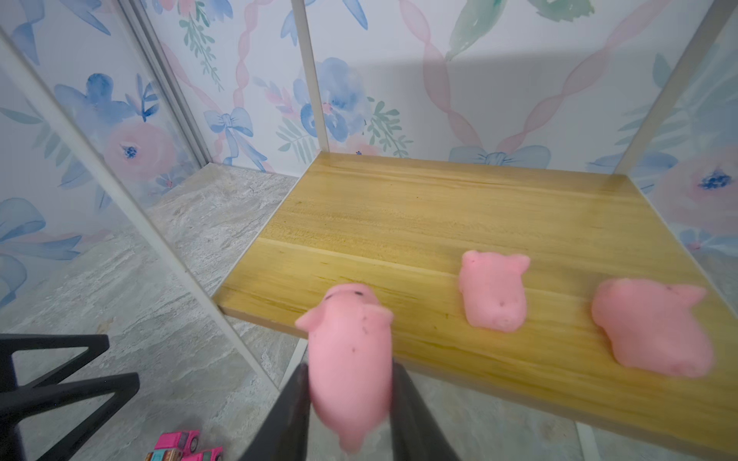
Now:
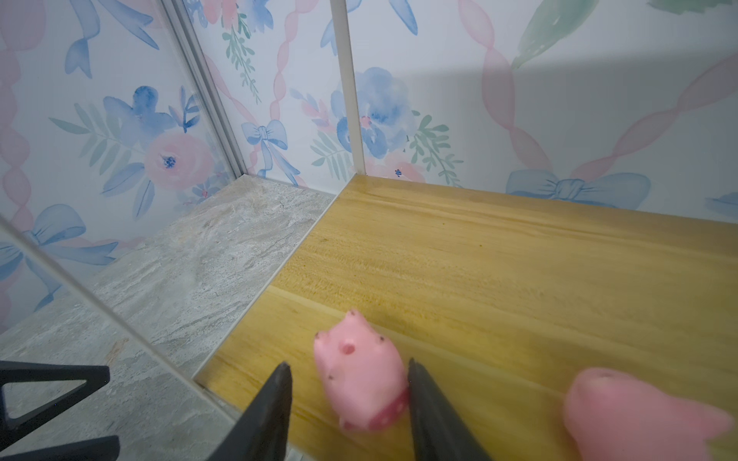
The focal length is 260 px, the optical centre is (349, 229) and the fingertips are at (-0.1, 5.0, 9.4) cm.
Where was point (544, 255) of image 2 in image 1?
[459, 200]
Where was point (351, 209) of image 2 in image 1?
[319, 179]
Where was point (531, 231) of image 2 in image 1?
[452, 185]
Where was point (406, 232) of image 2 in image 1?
[363, 192]
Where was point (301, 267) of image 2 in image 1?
[282, 223]
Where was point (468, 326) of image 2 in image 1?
[406, 247]
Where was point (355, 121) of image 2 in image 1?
[318, 107]
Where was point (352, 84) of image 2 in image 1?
[313, 73]
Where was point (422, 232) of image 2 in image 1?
[375, 192]
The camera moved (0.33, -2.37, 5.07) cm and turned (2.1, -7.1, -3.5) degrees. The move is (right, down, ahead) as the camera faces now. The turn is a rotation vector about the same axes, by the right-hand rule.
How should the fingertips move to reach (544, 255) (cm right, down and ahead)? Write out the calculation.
Same point in image 1: (459, 200)
Lens distortion: small
Without the rotation = (459, 200) rotated by (-2.1, 7.1, 3.5) degrees = (500, 216)
Disparity in x = 500 - 544 = -44 px
Pixels from centre = 500 - 349 = 151 px
Depth = (focal length * move right - pixels from centre * move ahead) / disparity = (260 * 0.33 - 151 * 5.07) / (-44) = (85.8 - 765.57) / (-44) = -679.77 / (-44) = 15.4 cm
Right of the camera = (x - centre x) * depth / focal length = (544 - 349) * 15.4 / 260 = 11.6 cm
Down from the camera = (y - centre y) * depth / focal length = (255 - 229) * 15.4 / 260 = 1.5 cm
From the fingertips = (right, down, depth) - fingertips = (11.6, 1.5, 15.4) - (-0.1, 5.0, 9.4) = (11.7, -3.5, 6.0) cm
Would the fingertips close on that exact spot? no
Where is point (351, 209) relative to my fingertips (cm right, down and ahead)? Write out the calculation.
Same point in image 1: (319, 179)
Lens distortion: small, but non-square pixels can throw off triangulation
Depth ~ 21.5 cm
Right of the camera ~ 0.2 cm
Down from the camera ~ -1.5 cm
From the fingertips = (right, down, depth) - fingertips = (0.2, -1.5, 21.5) - (-0.1, 5.0, 9.4) = (0.3, -6.5, 12.1) cm
Would the fingertips close on that exact spot? no
